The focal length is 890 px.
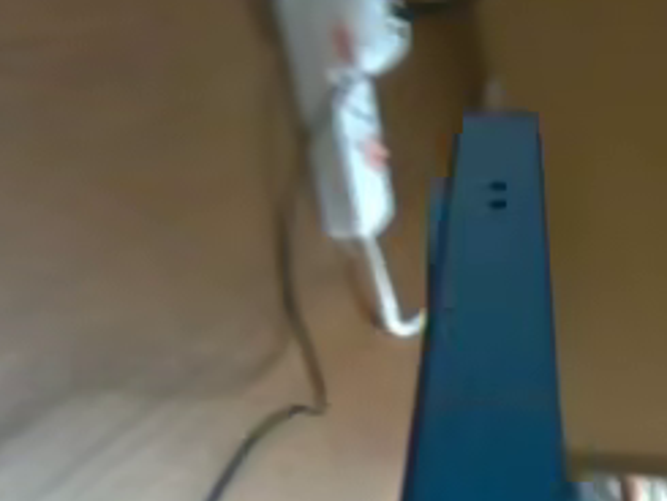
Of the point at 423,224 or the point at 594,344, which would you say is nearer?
the point at 423,224

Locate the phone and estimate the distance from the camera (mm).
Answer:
(485,456), 88 mm

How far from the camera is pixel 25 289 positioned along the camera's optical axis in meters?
0.358

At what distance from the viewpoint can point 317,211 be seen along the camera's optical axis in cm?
57.1

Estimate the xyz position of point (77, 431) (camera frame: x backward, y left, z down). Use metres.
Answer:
(-0.375, 0.100, 0.073)

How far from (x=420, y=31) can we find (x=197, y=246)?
377 millimetres

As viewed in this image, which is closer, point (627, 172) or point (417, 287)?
point (417, 287)

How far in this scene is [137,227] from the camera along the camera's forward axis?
417mm

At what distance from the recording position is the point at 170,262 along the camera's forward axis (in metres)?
0.437

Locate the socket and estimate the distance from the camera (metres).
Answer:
[328,74], 0.544 metres

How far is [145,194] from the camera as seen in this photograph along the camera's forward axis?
0.425 meters

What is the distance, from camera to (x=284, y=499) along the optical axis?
1.673 feet

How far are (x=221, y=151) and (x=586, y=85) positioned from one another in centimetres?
52.0

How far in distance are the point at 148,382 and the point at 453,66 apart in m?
0.512

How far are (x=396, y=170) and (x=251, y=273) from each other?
22.7 centimetres

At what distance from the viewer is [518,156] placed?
0.141m

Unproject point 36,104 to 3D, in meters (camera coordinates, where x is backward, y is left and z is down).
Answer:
(-0.373, 0.111, -0.055)

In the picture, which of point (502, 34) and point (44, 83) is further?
point (502, 34)

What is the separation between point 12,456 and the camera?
0.346 metres
